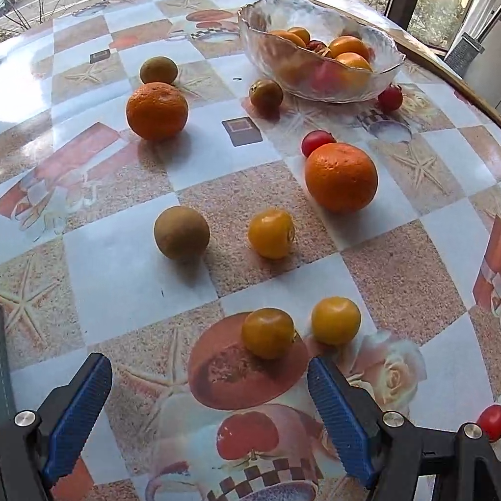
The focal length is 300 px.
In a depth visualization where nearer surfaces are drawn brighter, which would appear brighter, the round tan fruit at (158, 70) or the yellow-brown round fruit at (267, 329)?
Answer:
the yellow-brown round fruit
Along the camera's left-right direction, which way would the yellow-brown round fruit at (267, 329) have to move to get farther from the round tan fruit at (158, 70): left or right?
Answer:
right
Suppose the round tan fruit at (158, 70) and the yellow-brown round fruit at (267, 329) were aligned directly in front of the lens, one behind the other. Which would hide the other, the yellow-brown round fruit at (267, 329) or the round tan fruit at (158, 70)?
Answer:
the yellow-brown round fruit
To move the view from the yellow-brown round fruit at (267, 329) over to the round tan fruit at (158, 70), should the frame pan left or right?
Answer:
left
